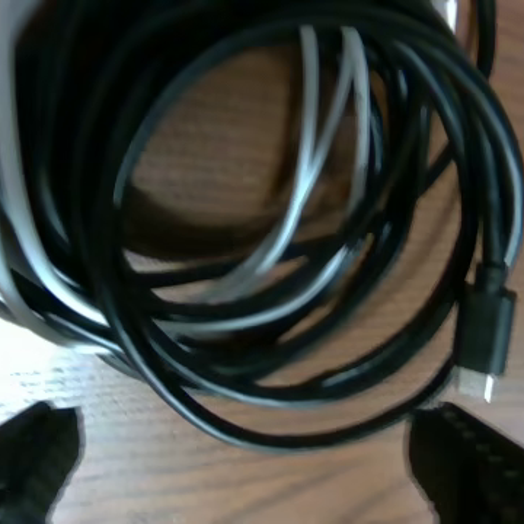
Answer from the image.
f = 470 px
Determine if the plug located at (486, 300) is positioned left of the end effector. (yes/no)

No.

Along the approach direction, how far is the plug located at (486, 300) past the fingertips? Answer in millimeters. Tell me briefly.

Around 22 millimetres forward.

